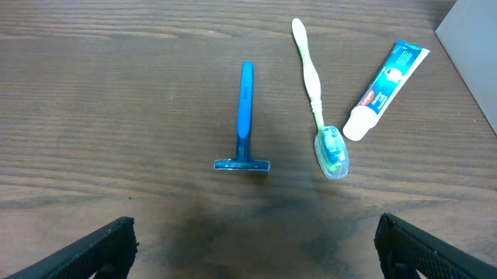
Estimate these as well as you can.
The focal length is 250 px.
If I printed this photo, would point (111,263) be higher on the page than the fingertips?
No.

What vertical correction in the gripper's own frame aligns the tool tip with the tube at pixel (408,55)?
4.0 cm up.

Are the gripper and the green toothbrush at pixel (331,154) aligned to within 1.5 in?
No.

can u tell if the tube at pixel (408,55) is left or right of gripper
Right.

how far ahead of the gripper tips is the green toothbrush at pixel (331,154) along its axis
9.0 cm.

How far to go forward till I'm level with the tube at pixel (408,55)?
18.1 cm.

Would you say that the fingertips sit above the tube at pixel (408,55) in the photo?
No.

